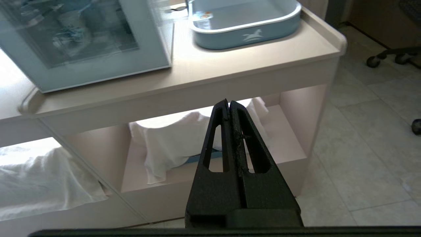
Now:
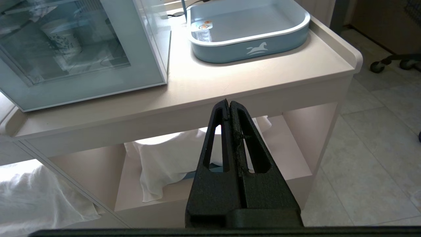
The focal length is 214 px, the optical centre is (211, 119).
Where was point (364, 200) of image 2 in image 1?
[358, 186]
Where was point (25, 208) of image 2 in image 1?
[38, 190]
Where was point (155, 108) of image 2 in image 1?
[161, 87]
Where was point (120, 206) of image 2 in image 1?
[126, 187]
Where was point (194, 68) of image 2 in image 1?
[195, 53]
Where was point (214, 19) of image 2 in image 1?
[214, 11]
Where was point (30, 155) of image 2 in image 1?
[48, 133]
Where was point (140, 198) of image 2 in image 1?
[145, 180]
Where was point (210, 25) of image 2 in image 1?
[210, 15]
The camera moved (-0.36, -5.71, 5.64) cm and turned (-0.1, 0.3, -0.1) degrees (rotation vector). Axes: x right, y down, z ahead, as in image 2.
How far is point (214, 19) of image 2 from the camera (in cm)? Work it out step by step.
Match in image 1: (214, 11)
Lens distortion: small
With the camera's turn undone = (214, 11) rotated by (0.1, -0.3, 0.1) degrees = (213, 11)
Disparity in y = 11 - 19 = -8 px, too small to triangulate
Depth ~ 77.7 cm
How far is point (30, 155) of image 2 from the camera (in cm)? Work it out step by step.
Match in image 1: (48, 133)
Lens distortion: small
With the camera's turn undone = (48, 133) rotated by (0.1, -0.3, 0.1) degrees = (46, 132)
Disparity in y = 132 - 155 = -23 px
Pixels from centre = 132 - 119 = 13 px
Depth = (focal length * move down - pixels from centre * move ahead) / disparity = (214 * (-5.71) - 13 * 5.64) / (-23) = (-1221.94 - 73.32) / (-23) = -1295.26 / (-23) = 56.3 cm
